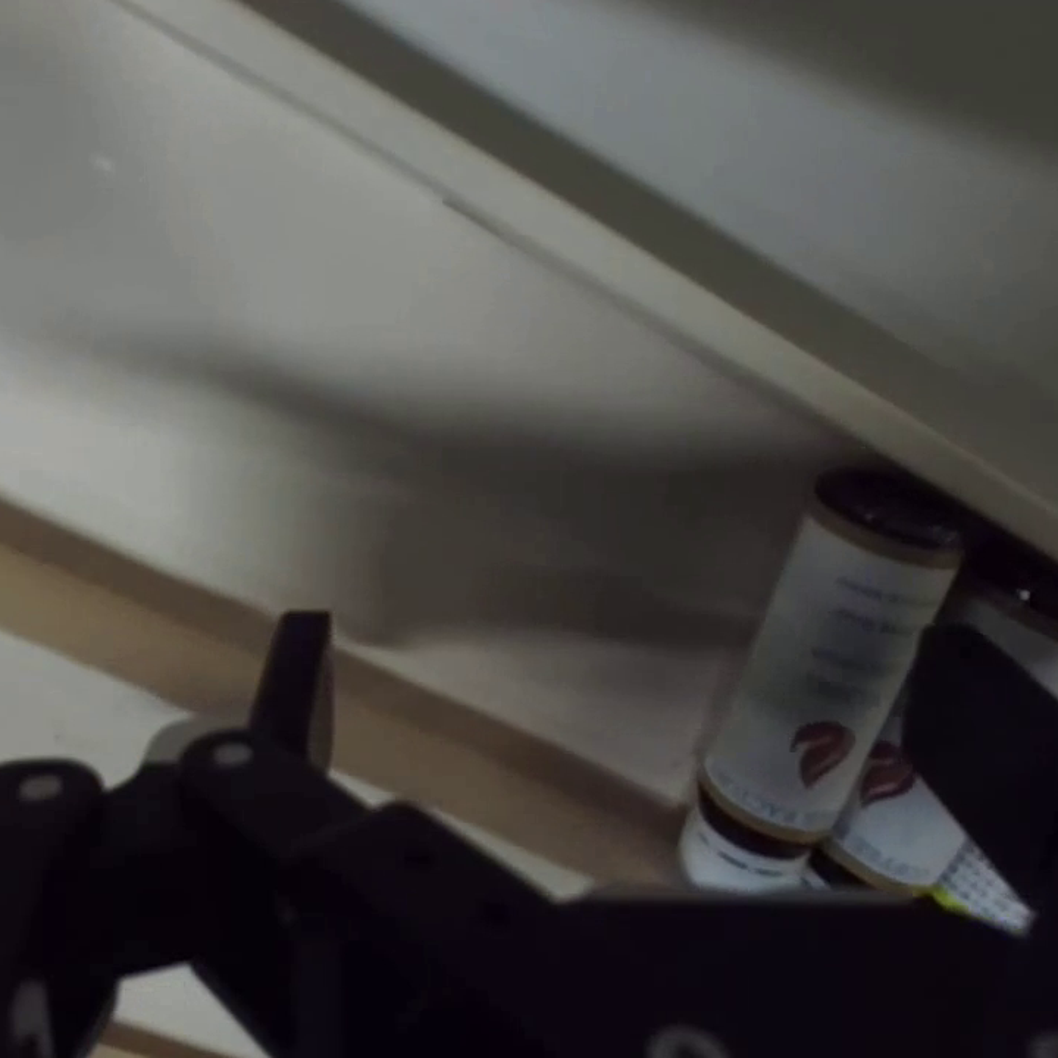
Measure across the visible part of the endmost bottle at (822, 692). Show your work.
Actual size ≈ 2.3 cm
Edge pixels: (747, 660), (886, 719)
Apparent size = √((886 − 747)² + (719 − 660)²) = 151 px
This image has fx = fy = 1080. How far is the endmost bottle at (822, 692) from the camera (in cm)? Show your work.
Distance = focal length × actual size ÷ apparent size = 1080 × 2.3 ÷ 151 = 16.5 cm
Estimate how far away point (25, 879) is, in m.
0.094
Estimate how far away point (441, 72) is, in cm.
14.2
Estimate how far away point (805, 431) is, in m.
0.169
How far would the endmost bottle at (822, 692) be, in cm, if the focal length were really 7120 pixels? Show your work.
Distance = focal length × actual size ÷ apparent size = 7120 × 2.3 ÷ 151 = 108.5 cm
